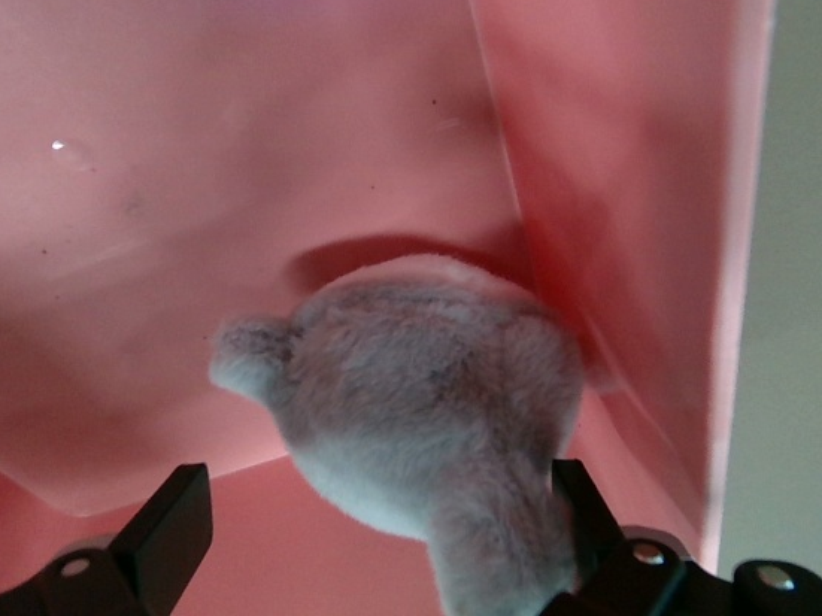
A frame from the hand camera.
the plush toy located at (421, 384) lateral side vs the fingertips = right
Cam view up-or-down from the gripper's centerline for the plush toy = up
